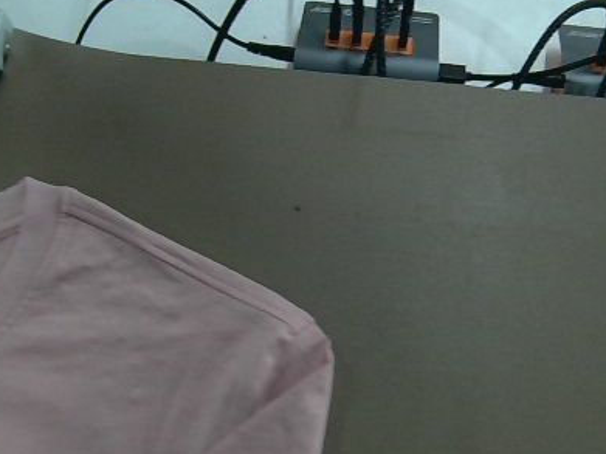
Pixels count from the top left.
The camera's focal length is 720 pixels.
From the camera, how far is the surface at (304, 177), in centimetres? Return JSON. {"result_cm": 35.6}
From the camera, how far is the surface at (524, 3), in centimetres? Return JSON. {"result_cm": 51.8}
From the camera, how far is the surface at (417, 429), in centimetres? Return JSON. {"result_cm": 31.1}
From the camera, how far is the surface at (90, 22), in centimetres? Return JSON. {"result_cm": 51.1}
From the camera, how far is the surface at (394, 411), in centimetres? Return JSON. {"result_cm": 31.4}
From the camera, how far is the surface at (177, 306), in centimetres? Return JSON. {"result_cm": 33.2}
